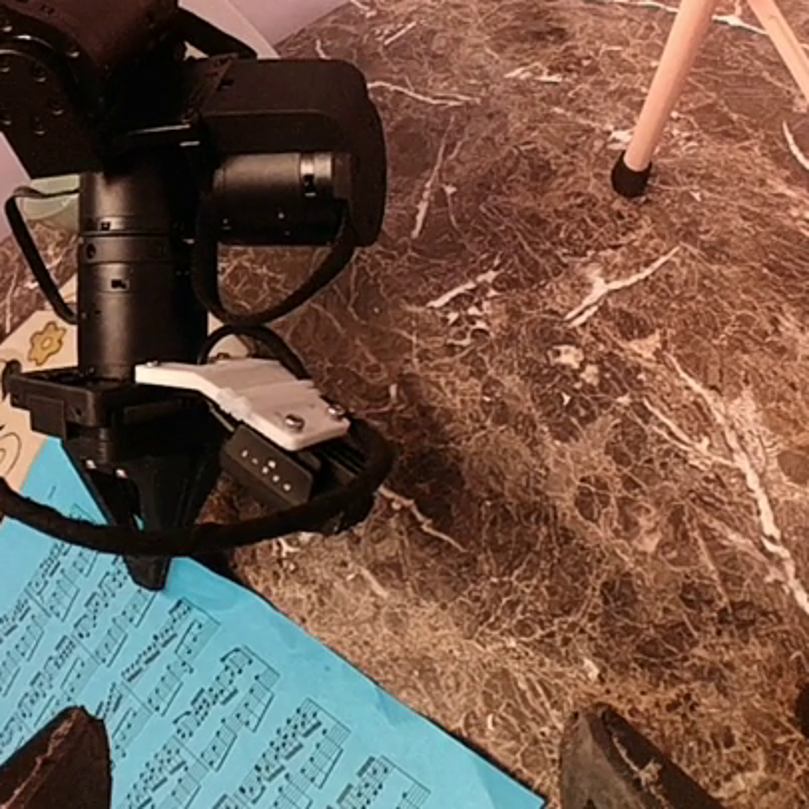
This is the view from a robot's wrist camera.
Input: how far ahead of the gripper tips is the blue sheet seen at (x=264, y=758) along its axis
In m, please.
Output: Something like 0.097 metres.
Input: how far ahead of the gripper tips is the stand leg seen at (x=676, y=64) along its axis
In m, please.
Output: Something like 0.199 metres.
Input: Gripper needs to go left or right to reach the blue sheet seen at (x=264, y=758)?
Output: The answer is left.
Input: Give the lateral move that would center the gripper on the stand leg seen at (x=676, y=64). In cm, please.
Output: Around 13.5 centimetres to the right.
